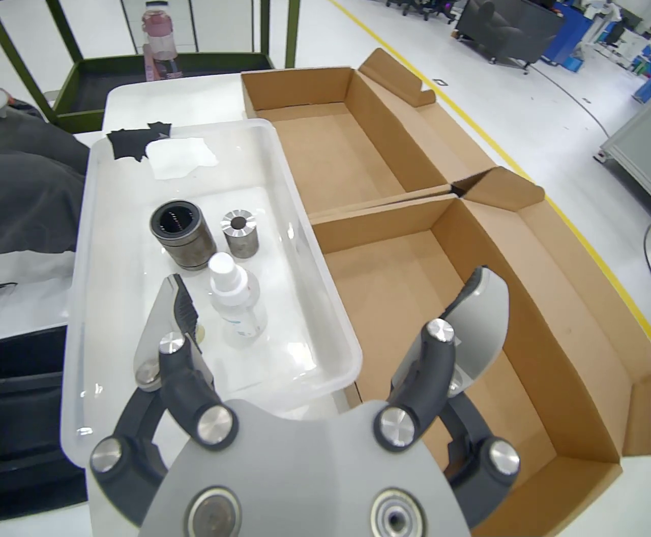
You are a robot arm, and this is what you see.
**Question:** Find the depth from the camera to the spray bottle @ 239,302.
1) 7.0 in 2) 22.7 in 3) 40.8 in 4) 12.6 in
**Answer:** 1) 7.0 in

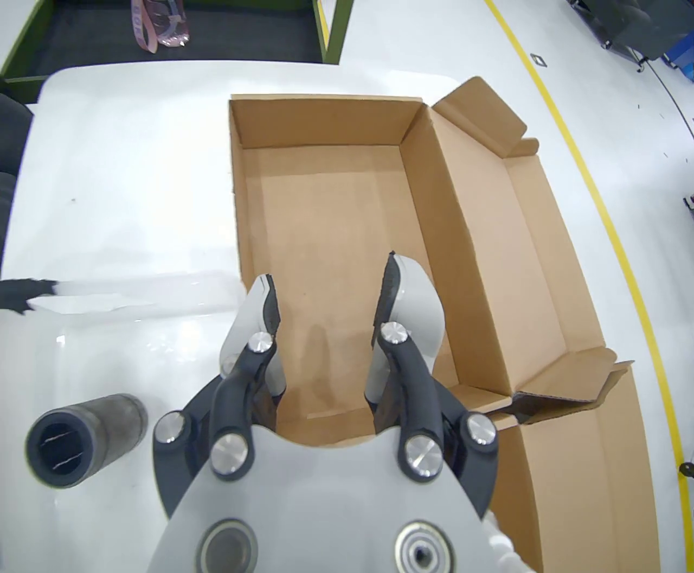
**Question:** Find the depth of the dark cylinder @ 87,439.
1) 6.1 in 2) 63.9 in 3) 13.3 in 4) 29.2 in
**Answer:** 1) 6.1 in

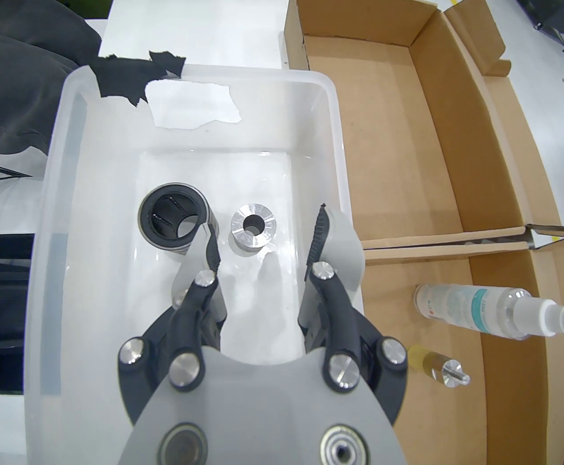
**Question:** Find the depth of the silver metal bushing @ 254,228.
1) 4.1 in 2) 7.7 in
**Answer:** 2) 7.7 in

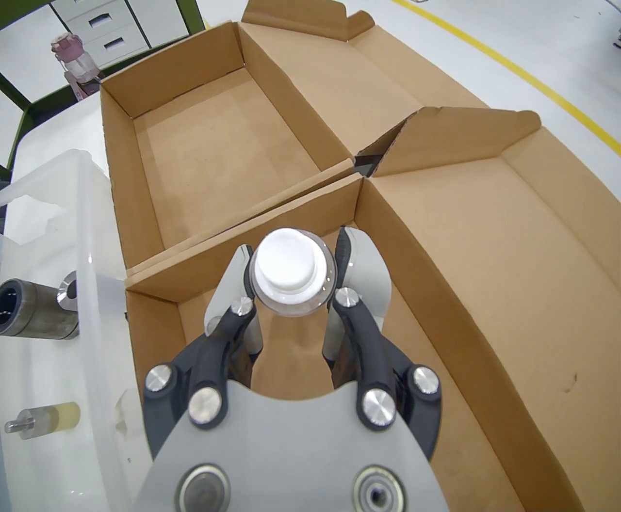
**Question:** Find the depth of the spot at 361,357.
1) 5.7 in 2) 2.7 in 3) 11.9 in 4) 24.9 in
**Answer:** 2) 2.7 in

